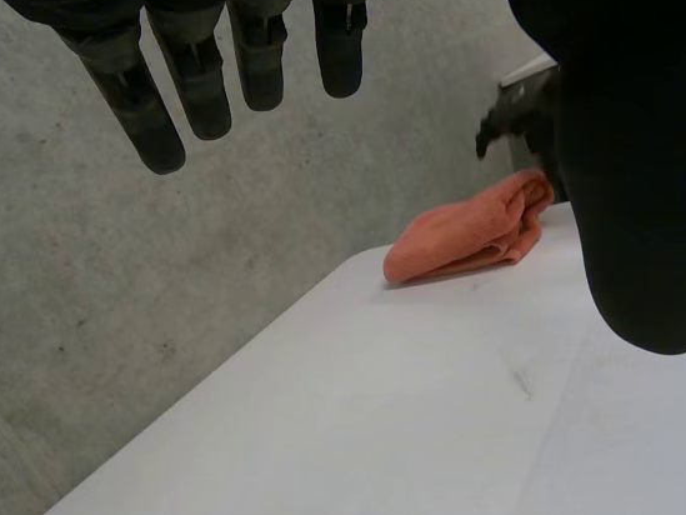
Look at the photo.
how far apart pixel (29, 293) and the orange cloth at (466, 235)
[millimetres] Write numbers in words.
five hundred forty-one millimetres
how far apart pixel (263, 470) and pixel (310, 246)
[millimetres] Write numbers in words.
five hundred fifty-two millimetres
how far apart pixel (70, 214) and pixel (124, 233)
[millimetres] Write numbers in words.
seventy-one millimetres
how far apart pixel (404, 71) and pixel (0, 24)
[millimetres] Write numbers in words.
eight hundred eighty-four millimetres
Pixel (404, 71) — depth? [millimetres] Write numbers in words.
one thousand two hundred sixty-seven millimetres
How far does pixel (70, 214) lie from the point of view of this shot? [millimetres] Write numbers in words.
six hundred fifty-one millimetres
